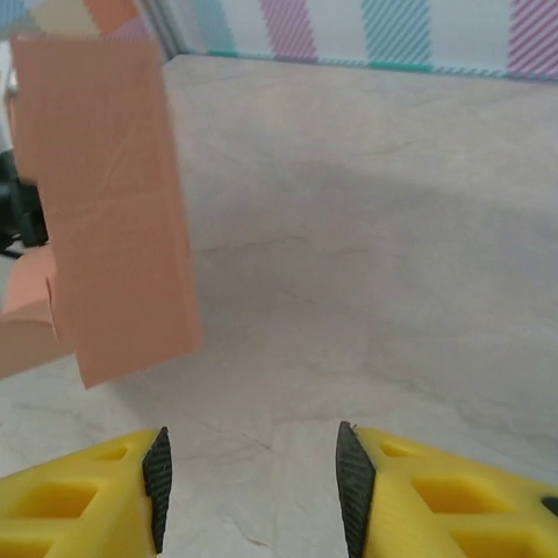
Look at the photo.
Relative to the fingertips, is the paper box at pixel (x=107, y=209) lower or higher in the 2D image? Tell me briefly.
The paper box at pixel (x=107, y=209) is higher in the 2D image.

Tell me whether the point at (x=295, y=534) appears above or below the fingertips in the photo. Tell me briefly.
In the photo, the point at (x=295, y=534) is below the fingertips.

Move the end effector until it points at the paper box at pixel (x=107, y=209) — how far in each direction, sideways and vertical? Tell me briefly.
Move 43 mm left and 32 mm up to align with the paper box at pixel (x=107, y=209).

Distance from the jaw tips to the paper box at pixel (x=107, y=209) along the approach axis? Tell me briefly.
62 mm forward.

